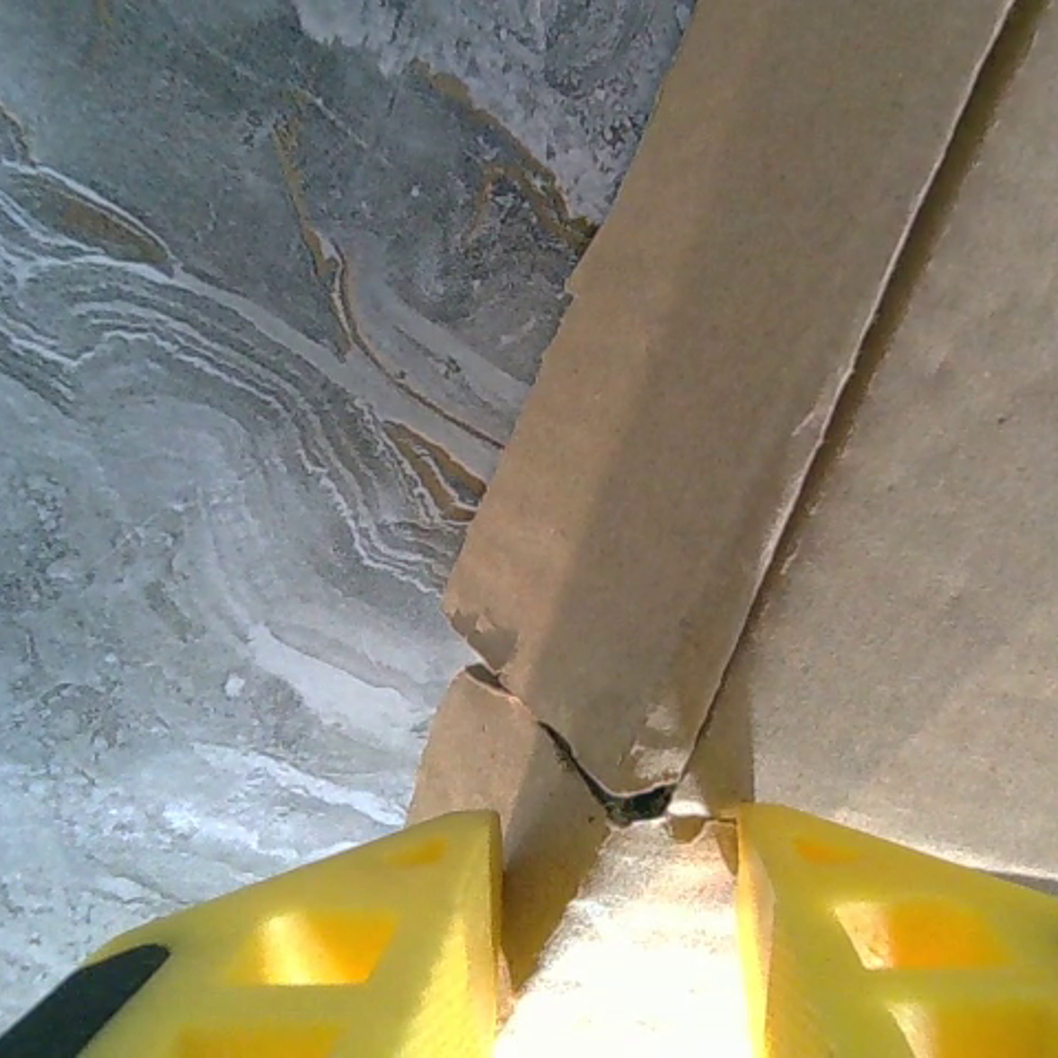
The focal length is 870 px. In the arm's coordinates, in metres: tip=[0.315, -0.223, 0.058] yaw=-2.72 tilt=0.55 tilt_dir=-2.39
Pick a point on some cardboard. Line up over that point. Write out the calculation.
Cardboard: pixel (1012, 732)
Going straight down, the gripper lands at: (611, 855)
Error right in the picture: about 0.065 m
Error up in the picture: about -0.003 m
Picture right, in the arm's axes = (cos(yaw), sin(yaw)) = (cos(-2.72), sin(-2.72)) = (-0.912, -0.409)
Picture up, in the arm's axes = (-sin(yaw), cos(yaw)) = (0.409, -0.912)
Move = error right * picture right + error up * picture up = 0.065 * (-0.912, -0.409) + (-0.003) * (0.409, -0.912) = (-0.061, -0.024) m
Target = tip + move = (0.315, -0.223) + (-0.061, -0.024) = (0.254, -0.247) m
Distance to move = sqrt((-0.061)^2 + (-0.024)^2) = 0.066 m
Already lined up (within 0.02 m)? 0.066 >= 0.02, so no
